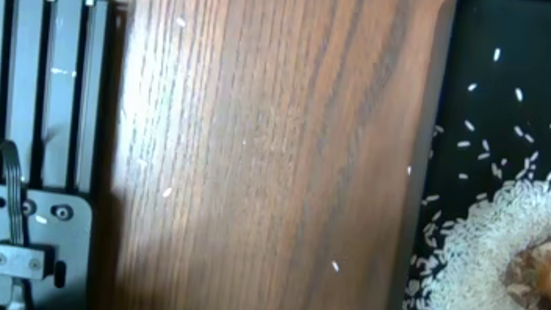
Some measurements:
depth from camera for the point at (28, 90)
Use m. It's about 0.254 meters away.
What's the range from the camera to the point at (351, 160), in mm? 292 millimeters.
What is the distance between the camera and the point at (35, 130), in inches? Around 10.1 inches.
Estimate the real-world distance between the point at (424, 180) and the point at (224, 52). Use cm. Roughly 13.2 centimeters in a straight line.
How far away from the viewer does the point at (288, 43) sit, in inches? The camera is 11.1 inches from the point at (288, 43).
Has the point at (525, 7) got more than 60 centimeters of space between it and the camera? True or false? False
